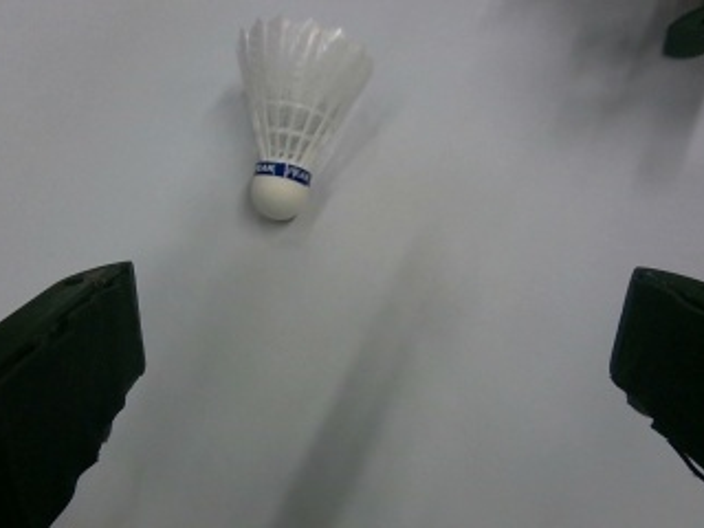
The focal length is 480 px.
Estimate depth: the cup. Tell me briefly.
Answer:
I can't find the cup in this picture.
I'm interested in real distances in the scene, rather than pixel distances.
Tell me how far it is between the point at <247, 331> and the point at <337, 106>. Tell me briefly.
Answer:
Around 0.107 m.
How far is it from the white feather skirt @ <302, 75> over to the point at <476, 273>? Tell me briefly.
Answer:
approx 0.116 m
